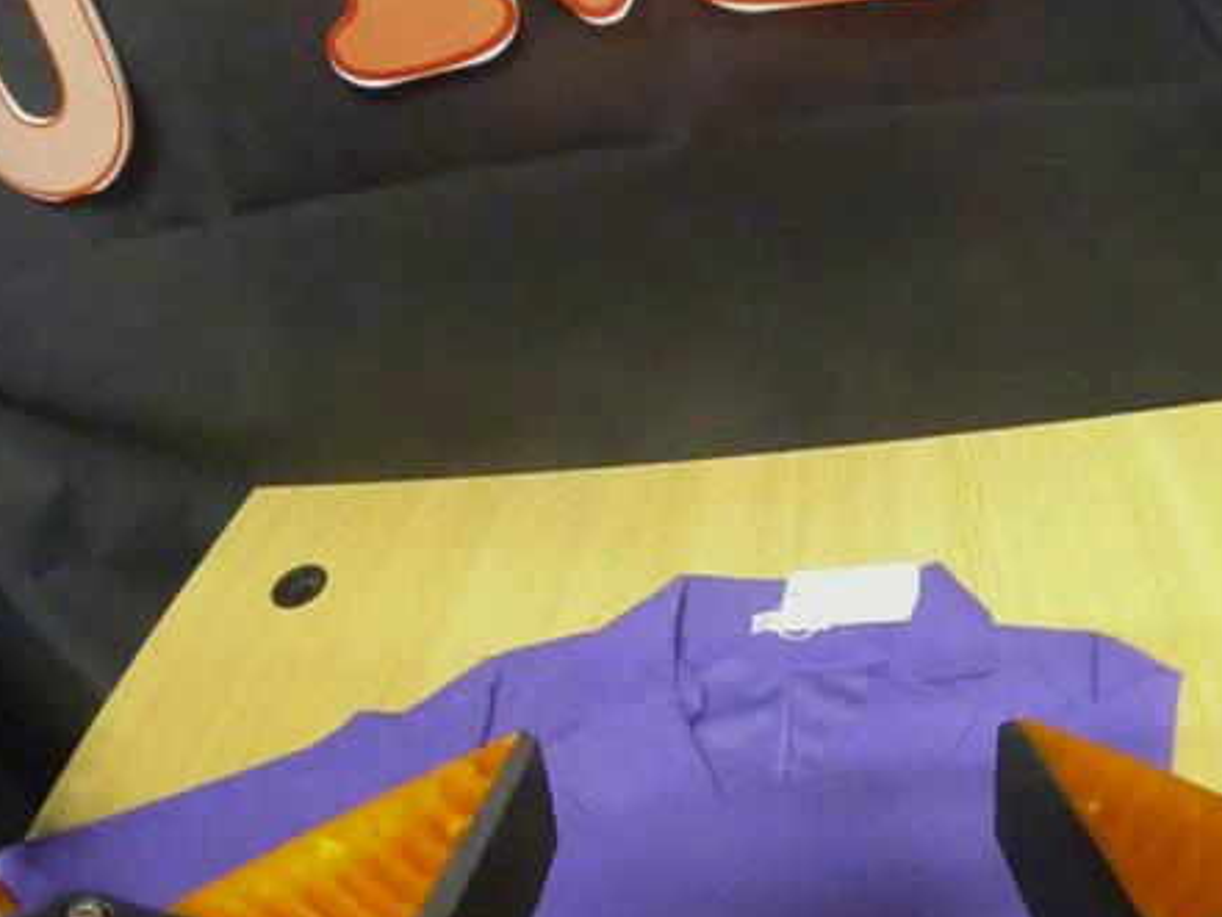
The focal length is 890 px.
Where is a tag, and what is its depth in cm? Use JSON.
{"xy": [863, 594], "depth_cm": 54.3}
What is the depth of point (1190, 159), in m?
0.473
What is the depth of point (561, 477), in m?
0.722
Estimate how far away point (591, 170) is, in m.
0.506
